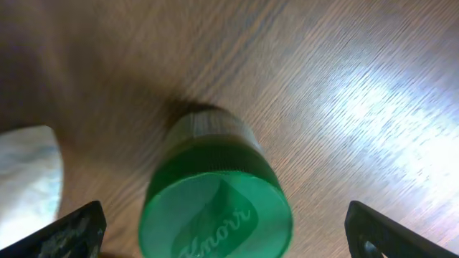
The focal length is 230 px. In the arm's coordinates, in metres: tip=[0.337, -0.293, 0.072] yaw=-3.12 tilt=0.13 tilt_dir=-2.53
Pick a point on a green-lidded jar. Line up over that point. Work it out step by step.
Green-lidded jar: at (217, 211)
Going straight down, the gripper lands at: (226, 213)
Gap right in the image: about -0.004 m
Gap up in the image: about 0.002 m
Image right, in the arm's axes = (cos(yaw), sin(yaw)) = (cos(-3.12), sin(-3.12)) = (-1.000, -0.022)
Image up, in the arm's axes = (-sin(yaw), cos(yaw)) = (0.022, -1.000)
Move = gap right * image right + gap up * image up = -0.004 * (-1.000, -0.022) + 0.002 * (0.022, -1.000) = (0.004, -0.002) m
New position = tip + move = (0.337, -0.293) + (0.004, -0.002) = (0.341, -0.295) m
Distance to move = sqrt(0.004^2 + (-0.002)^2) = 0.004 m
Lined up before the move (within 0.02 m)? 0.004 < 0.02, so yes
